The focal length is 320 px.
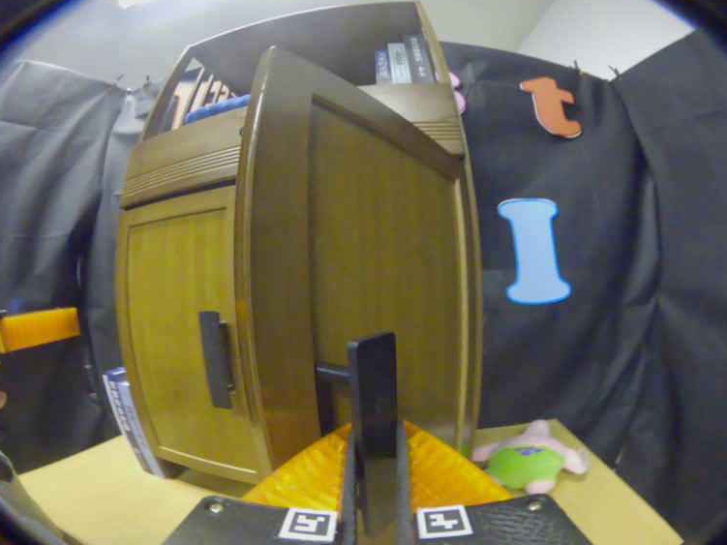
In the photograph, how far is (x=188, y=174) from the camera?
1.265 ft

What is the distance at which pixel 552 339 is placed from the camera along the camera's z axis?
2.195 feet

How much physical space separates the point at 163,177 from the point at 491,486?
0.542 metres

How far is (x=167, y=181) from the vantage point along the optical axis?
39.0 centimetres

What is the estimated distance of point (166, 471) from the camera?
0.402 meters

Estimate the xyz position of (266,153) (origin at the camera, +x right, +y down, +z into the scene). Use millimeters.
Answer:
(-48, -68, 140)

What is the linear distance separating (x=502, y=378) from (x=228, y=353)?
2.088 ft

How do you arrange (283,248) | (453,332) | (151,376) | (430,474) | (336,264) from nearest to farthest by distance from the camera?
(430,474) < (283,248) < (336,264) < (453,332) < (151,376)

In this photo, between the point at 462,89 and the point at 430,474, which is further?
the point at 462,89

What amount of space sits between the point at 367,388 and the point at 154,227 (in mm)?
446

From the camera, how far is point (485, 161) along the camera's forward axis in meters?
0.728

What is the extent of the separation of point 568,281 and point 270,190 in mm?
783

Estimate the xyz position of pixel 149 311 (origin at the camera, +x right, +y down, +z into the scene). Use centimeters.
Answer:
(-32.8, 5.9, 38.9)

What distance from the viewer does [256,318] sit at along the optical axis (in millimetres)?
134

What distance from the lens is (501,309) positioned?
2.256ft

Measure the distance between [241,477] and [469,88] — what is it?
118.6cm

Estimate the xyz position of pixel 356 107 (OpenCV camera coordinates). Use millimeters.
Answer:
(-6, -138, 199)

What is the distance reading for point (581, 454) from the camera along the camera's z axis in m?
0.352

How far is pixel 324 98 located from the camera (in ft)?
0.567

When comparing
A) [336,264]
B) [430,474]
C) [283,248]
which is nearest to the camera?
[430,474]

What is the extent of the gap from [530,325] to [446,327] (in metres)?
0.501

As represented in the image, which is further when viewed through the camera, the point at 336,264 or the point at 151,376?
the point at 151,376

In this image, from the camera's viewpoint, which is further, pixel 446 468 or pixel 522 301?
pixel 522 301
